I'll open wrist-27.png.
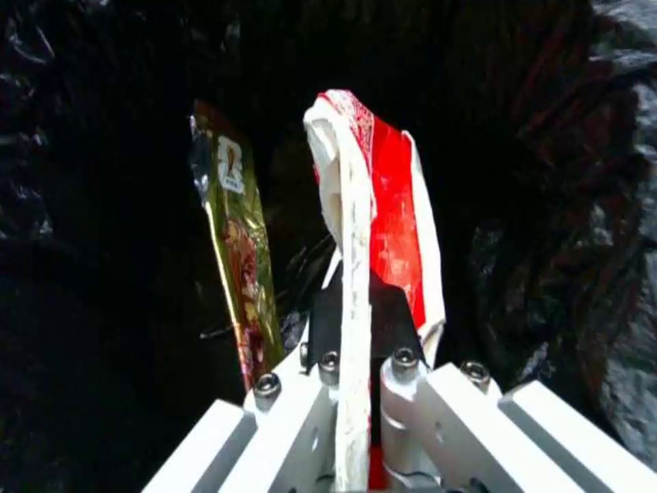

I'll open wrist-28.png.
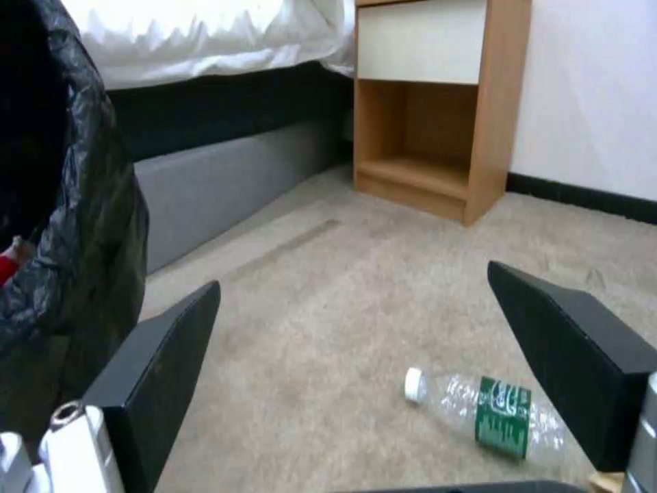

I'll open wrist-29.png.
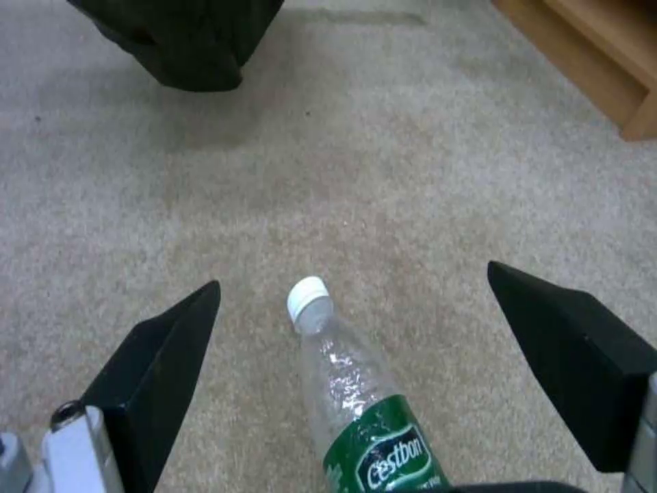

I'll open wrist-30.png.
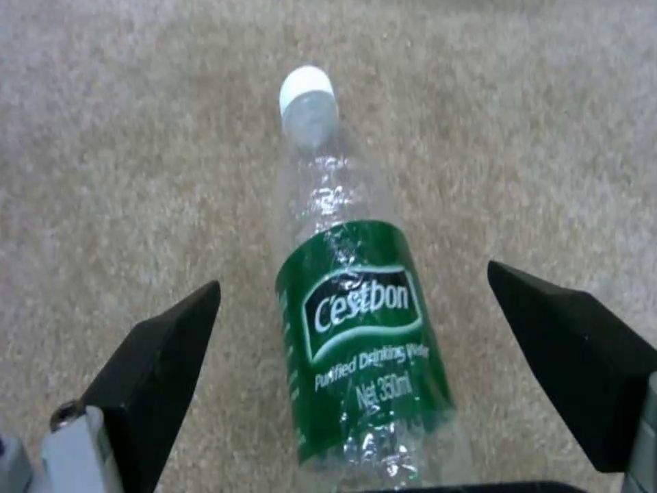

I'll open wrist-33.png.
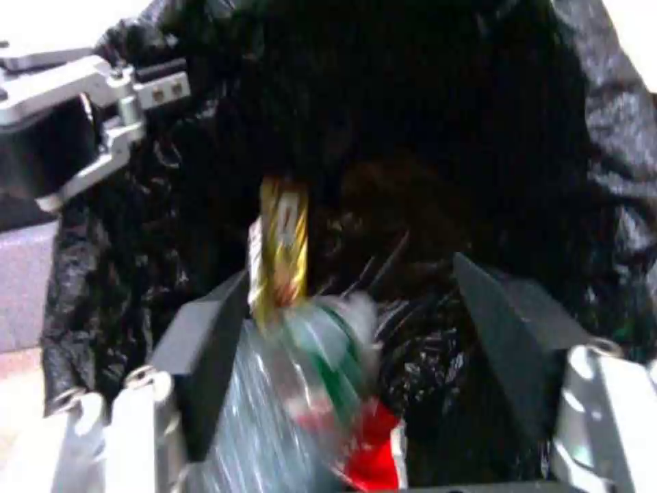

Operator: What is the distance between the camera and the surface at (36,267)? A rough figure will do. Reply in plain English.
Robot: Maybe 57 centimeters.
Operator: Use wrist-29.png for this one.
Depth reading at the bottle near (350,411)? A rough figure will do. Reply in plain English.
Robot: That's 19 centimeters.
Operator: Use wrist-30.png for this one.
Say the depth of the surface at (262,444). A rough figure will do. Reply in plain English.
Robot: Approximately 15 centimeters.
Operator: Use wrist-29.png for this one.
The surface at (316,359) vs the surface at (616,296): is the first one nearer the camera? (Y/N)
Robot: Y.
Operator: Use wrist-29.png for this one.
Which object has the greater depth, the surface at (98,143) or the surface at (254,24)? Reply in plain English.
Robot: Farther: the surface at (98,143)
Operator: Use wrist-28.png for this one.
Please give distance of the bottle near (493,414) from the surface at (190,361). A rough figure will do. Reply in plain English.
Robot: Around 38 centimeters.
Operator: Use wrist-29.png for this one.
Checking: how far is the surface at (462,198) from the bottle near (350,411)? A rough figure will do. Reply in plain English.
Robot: The distance is about 26 centimeters.
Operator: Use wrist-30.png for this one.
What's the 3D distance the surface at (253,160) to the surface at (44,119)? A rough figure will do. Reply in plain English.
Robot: 13 centimeters or so.
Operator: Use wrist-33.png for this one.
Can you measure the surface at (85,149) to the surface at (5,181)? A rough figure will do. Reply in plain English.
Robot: About 3 centimeters, straight-line.
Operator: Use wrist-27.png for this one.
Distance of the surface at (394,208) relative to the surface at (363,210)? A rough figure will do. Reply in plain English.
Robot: The distance is about 5 centimeters.
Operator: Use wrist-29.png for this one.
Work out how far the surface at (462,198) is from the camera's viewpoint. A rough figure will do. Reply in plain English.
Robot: 38 centimeters from the camera.
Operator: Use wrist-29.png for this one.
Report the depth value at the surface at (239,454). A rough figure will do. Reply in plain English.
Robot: Its depth is about 22 centimeters.
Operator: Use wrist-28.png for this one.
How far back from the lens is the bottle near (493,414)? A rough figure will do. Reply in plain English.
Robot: Somewhere near 39 centimeters.
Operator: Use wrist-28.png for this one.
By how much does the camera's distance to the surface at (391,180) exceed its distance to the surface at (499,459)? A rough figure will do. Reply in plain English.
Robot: 64 centimeters farther.
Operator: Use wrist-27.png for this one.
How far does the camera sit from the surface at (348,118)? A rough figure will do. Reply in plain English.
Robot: Its depth is about 11 centimeters.
